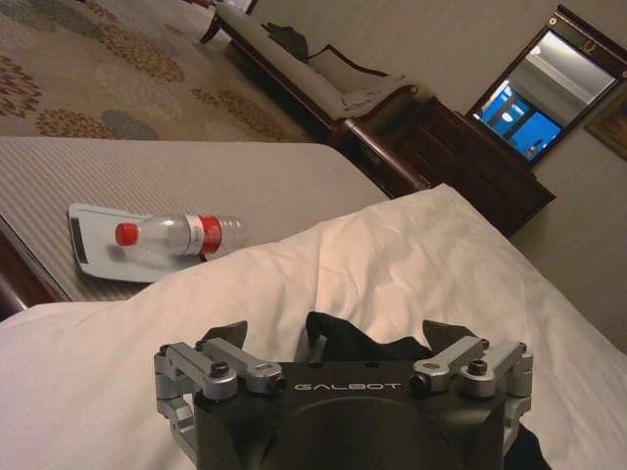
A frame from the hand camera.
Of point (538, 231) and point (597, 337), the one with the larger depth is point (538, 231).
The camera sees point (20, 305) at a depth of 29 cm.
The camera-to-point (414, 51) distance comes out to 329 cm.
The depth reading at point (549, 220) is 315 cm.
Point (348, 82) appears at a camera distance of 348 cm.
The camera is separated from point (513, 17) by 295 cm.
